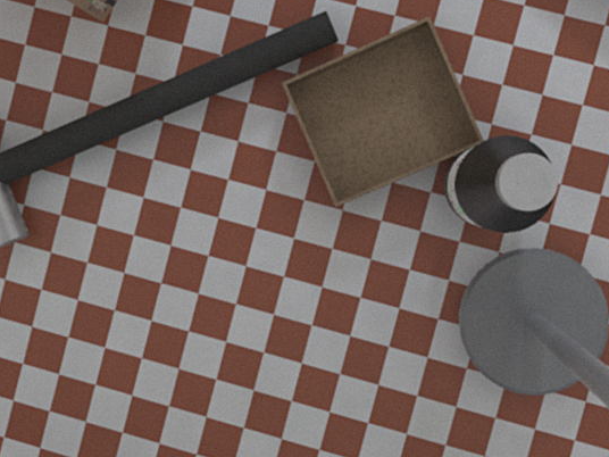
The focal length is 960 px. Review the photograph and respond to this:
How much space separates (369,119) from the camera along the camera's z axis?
2.402 feet

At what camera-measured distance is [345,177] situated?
2.412 ft

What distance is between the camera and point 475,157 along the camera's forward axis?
0.58 metres

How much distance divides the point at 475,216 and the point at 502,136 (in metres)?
0.05

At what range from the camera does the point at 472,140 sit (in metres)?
0.73

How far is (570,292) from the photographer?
28.05 inches

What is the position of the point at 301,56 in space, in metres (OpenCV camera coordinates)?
(-0.002, -0.130, 0.723)

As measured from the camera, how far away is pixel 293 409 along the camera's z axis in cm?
74.8

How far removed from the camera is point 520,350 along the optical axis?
71.7 cm

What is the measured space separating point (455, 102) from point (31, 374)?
0.40 meters

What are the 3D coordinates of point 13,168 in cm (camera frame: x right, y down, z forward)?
(-22.4, -4.6, 73.6)

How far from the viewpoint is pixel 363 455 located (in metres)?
0.74

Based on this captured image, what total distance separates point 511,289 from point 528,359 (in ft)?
0.18

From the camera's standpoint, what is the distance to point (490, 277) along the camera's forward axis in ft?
2.35

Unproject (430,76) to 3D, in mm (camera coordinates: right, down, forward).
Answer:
(95, -115, 727)
